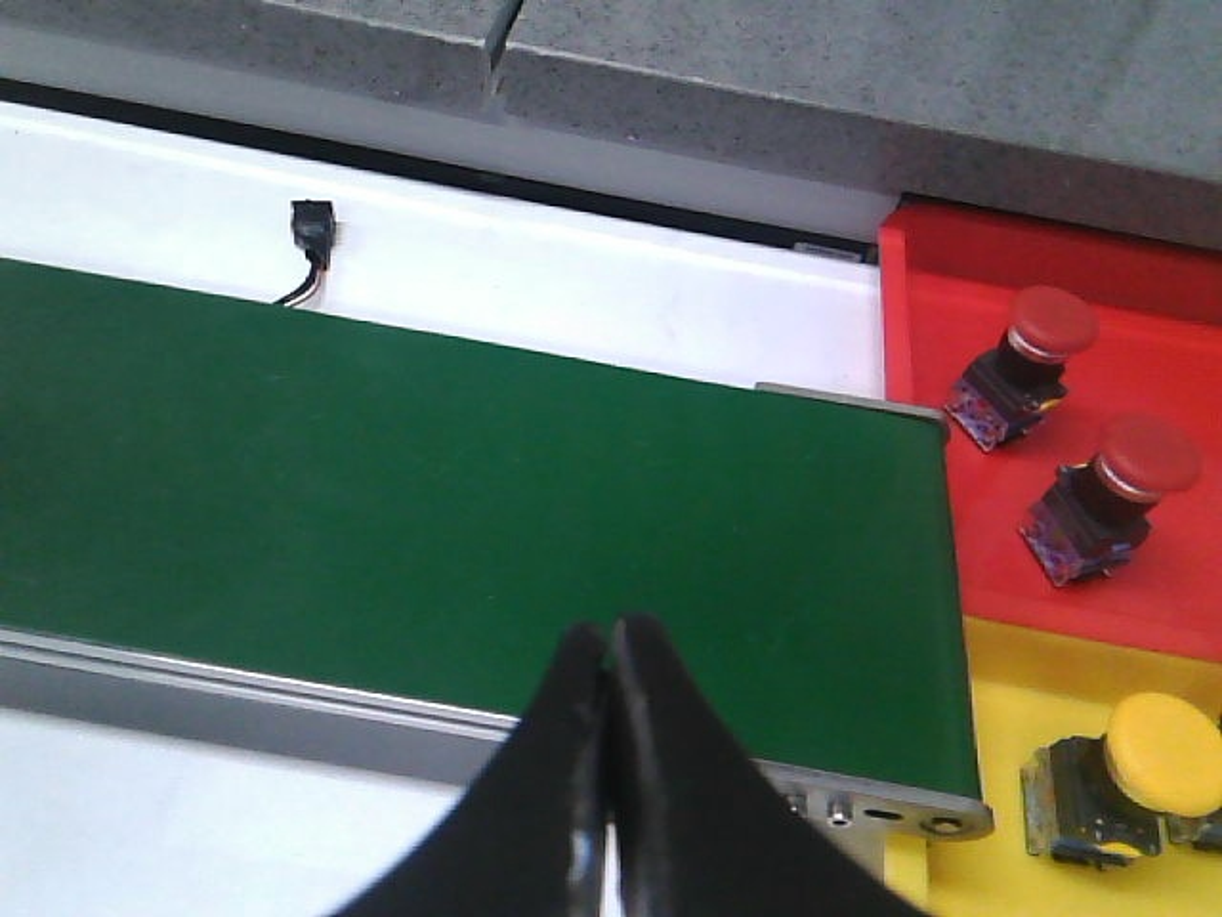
- estimated width of the red button at x=1051, y=316: 3.5 cm
- estimated 3D distance, the red tray at x=957, y=262 to the green conveyor belt at x=249, y=486: 38.9 cm
- the yellow button at x=1165, y=746 or the red tray in front: the yellow button
